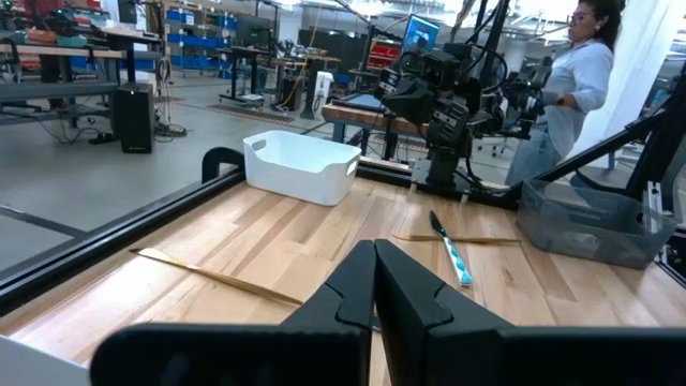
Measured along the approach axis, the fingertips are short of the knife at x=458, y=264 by 12.6 inches.
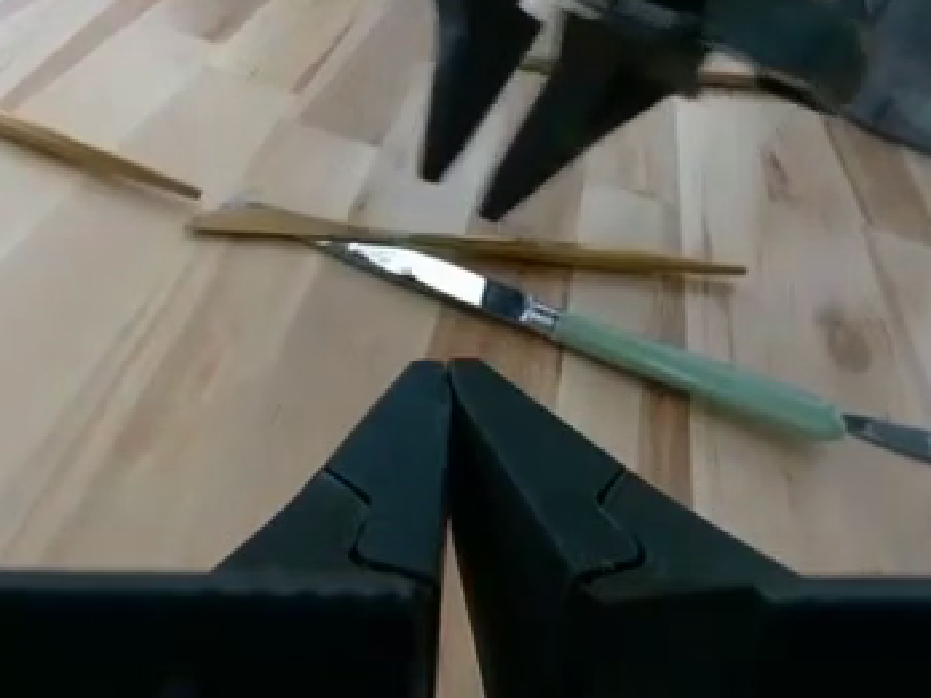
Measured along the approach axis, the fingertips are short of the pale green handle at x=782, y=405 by 6.1 inches.
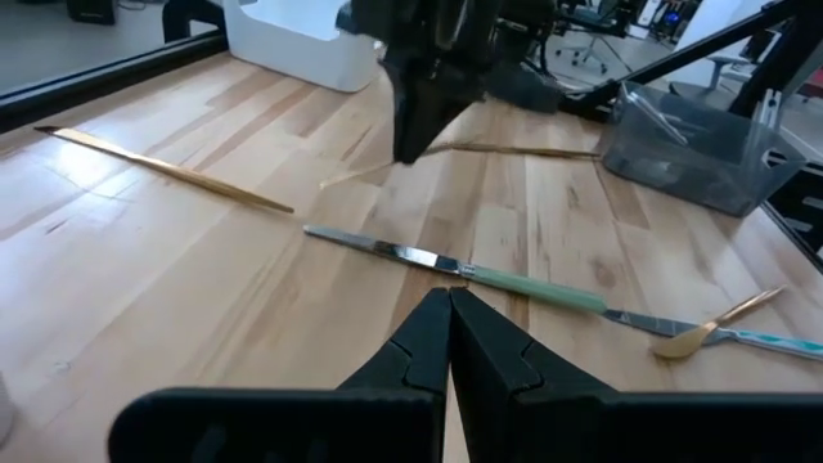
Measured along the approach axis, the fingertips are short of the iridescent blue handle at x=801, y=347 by 6.7 inches.
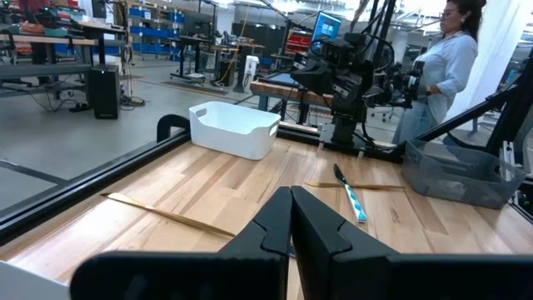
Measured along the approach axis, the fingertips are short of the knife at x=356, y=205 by 12.6 inches.
